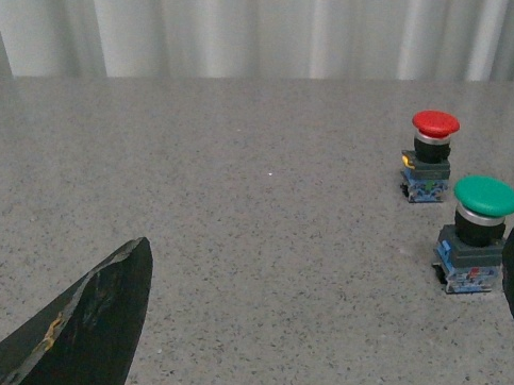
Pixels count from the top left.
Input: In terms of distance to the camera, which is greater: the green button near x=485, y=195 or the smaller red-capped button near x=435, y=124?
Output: the smaller red-capped button
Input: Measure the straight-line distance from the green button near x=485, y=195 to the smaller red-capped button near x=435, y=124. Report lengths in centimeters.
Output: 10 centimeters
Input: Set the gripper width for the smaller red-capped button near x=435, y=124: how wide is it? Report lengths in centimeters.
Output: 4 centimeters
